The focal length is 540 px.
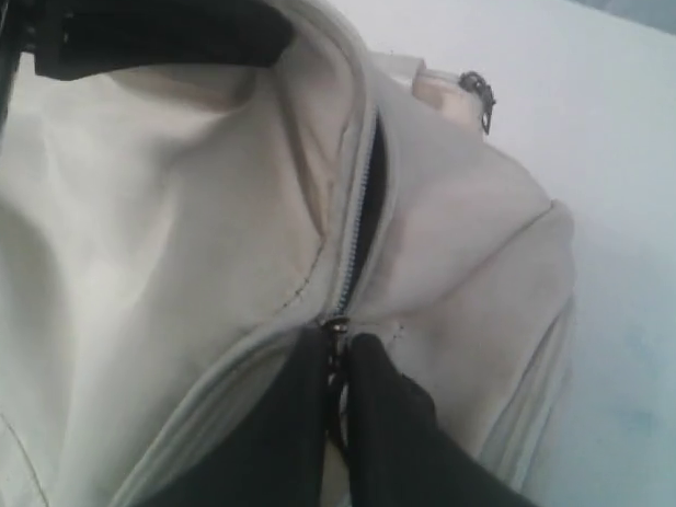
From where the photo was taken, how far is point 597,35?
0.47 m

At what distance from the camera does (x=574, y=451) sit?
0.33 metres

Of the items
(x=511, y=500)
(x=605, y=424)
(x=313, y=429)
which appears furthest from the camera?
(x=605, y=424)

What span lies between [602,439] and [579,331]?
0.07 m

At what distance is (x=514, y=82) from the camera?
44.5 centimetres

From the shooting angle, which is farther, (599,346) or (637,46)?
(637,46)

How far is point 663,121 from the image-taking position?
434 mm

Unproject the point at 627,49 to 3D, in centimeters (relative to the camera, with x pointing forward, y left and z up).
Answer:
(46.4, -25.0, 17.6)

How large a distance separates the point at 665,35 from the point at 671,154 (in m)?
0.13

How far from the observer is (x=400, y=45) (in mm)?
455

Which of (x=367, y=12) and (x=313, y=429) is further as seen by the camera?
(x=367, y=12)

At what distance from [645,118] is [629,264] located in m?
0.14

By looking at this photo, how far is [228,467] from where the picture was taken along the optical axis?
70 mm

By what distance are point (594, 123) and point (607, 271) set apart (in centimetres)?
12.8

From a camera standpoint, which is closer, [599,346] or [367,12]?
[599,346]

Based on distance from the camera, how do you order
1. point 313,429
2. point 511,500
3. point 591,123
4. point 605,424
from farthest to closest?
point 591,123
point 605,424
point 313,429
point 511,500

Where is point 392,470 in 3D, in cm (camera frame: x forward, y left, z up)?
(7.0, -0.7, -2.8)

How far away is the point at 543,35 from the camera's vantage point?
0.47m

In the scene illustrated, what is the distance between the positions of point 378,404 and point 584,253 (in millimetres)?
341

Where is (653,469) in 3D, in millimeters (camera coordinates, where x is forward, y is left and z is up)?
(328, -187, -128)

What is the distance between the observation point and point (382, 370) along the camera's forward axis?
0.328 ft

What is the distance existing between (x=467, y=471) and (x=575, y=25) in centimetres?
50.1

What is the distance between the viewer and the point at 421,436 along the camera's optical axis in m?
0.08
